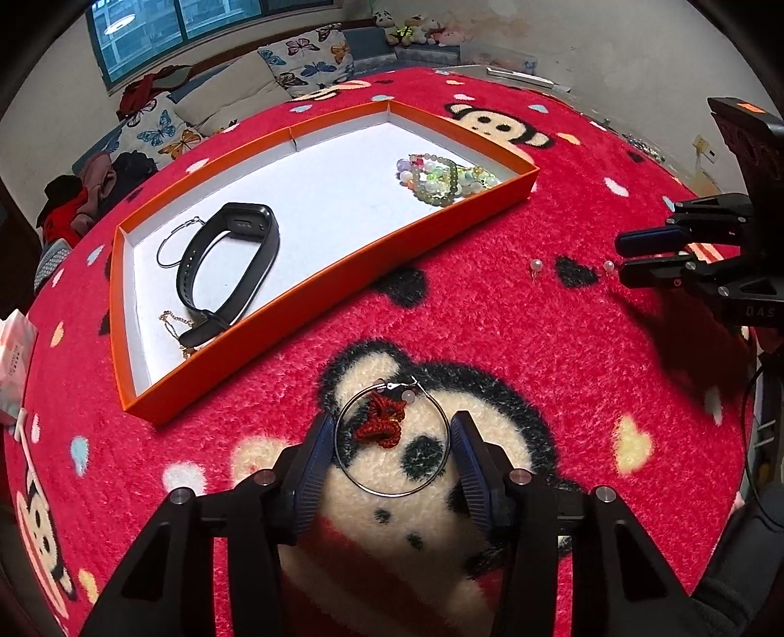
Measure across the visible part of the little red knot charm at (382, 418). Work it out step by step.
Real size: about 2.0 cm
Edges: (375, 442), (390, 397)
Size in the image = sqrt((390 - 375)^2 + (442 - 397)^2) = 47 px
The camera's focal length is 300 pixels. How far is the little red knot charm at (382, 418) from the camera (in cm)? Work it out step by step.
Distance = focal length * real size / size in the image = 300 * 2.0 / 47 = 12.8 cm
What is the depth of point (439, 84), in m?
0.353
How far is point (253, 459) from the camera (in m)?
0.118
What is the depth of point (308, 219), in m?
0.187
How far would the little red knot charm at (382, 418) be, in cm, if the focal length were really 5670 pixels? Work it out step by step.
Distance = focal length * real size / size in the image = 5670 * 2.0 / 47 = 241.3 cm
